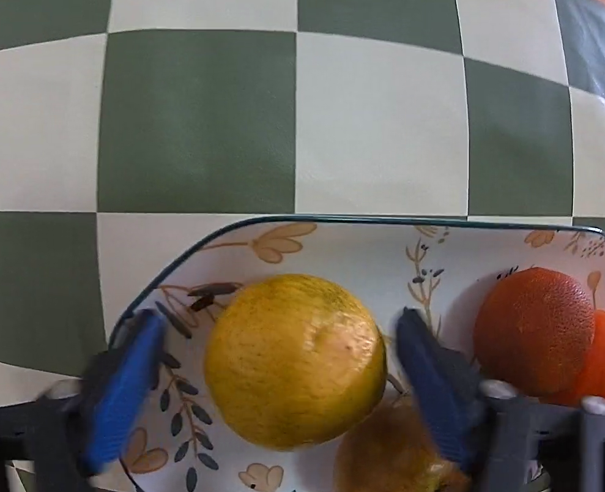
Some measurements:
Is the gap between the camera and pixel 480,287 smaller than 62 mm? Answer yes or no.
no

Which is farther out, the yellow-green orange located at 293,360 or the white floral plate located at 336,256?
the white floral plate

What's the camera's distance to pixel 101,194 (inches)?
5.1 in

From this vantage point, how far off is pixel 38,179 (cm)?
12.3 cm

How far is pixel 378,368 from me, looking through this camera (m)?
0.100 m

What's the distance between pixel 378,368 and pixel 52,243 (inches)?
5.1 in

